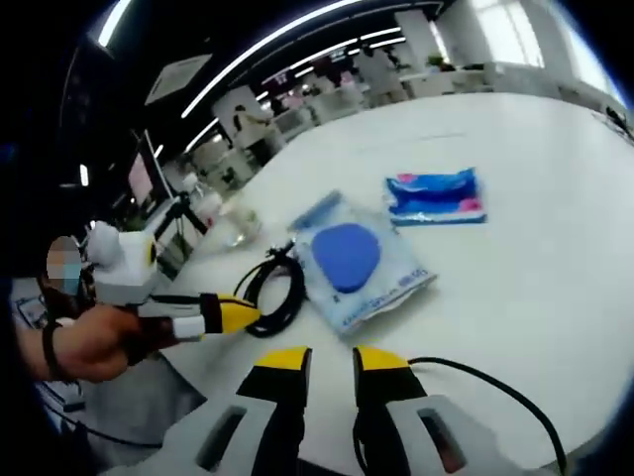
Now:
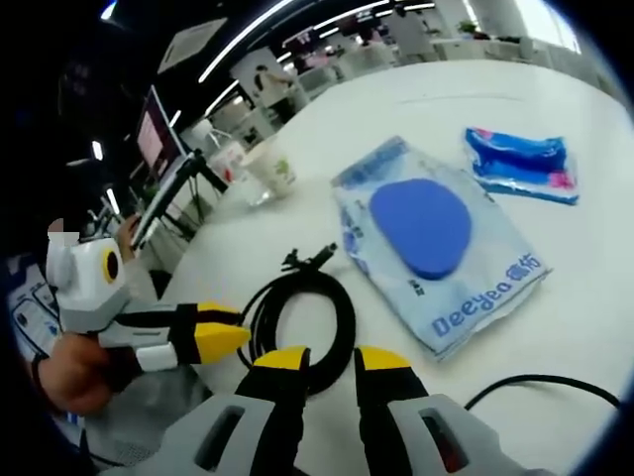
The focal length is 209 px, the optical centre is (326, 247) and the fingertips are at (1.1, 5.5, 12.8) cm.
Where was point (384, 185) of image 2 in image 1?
[323, 230]
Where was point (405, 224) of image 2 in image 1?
[332, 257]
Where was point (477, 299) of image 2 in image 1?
[373, 301]
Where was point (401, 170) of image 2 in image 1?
[336, 216]
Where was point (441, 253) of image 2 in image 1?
[354, 274]
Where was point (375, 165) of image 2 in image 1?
[318, 214]
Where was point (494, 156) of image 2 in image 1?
[411, 196]
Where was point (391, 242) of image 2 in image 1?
[323, 270]
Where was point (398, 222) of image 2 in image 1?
[328, 256]
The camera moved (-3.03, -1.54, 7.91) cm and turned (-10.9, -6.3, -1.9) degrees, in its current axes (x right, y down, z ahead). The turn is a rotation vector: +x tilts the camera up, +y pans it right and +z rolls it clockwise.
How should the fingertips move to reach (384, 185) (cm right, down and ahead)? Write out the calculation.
Match in image 1: (323, 230)
Lens distortion: too large to triangulate
Depth by eye ≈ 20.1 cm
Right of the camera ≈ 6.0 cm
Down from the camera ≈ -6.3 cm
From the fingertips = (right, down, depth) − fingertips = (6.0, -6.3, 20.1) − (1.1, 5.5, 12.8) = (4.9, -11.8, 7.3) cm
Is that point where the fingertips would close? no
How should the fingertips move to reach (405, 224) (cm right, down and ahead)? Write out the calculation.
Match in image 1: (332, 257)
Lens distortion: too large to triangulate
Depth by eye ≈ 16.3 cm
Right of the camera ≈ 6.5 cm
Down from the camera ≈ -1.9 cm
From the fingertips = (right, down, depth) − fingertips = (6.5, -1.9, 16.3) − (1.1, 5.5, 12.8) = (5.4, -7.4, 3.5) cm
Is that point where the fingertips would close? no
